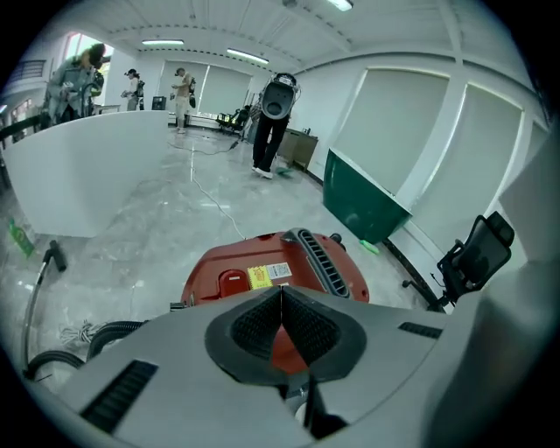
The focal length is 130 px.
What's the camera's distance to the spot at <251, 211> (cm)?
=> Approx. 101 cm.
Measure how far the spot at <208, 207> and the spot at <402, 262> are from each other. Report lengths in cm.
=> Approx. 217 cm.
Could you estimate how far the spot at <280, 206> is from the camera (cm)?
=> Approx. 125 cm.
